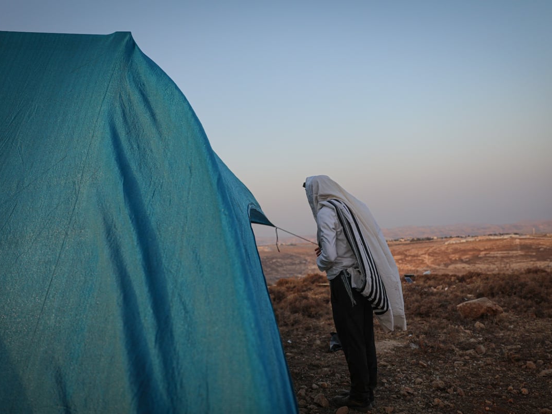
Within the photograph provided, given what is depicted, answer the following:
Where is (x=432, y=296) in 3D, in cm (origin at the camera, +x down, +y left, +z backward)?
(182, -318, -800)

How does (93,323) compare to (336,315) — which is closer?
(93,323)

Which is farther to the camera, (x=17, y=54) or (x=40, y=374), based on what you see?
(x=17, y=54)

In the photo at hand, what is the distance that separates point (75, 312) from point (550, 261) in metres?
14.4

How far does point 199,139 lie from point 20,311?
1.57 meters

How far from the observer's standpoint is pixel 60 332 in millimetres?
2321

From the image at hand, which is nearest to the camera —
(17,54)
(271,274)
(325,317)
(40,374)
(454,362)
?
(40,374)

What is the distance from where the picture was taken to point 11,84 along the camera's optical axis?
311cm

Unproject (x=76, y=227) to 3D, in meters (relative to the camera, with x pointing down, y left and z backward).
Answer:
(0.13, 1.29, -2.53)

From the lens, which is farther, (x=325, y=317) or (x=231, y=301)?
(x=325, y=317)

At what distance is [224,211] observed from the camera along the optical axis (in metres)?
2.56

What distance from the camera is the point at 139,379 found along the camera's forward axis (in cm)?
220

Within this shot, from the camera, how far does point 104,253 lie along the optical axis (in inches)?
96.5

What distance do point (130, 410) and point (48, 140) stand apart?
1908mm

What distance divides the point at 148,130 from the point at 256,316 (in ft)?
5.09

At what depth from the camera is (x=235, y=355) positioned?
2.19m

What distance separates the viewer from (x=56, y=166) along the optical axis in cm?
271

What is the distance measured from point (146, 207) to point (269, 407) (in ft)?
4.74

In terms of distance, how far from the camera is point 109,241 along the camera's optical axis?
2495mm

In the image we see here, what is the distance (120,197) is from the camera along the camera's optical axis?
258 centimetres

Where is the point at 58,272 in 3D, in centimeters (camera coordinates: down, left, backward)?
(41, 135, -244)

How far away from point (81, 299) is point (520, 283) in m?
8.37

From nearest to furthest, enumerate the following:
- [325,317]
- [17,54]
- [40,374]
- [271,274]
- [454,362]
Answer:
[40,374] < [17,54] < [454,362] < [325,317] < [271,274]
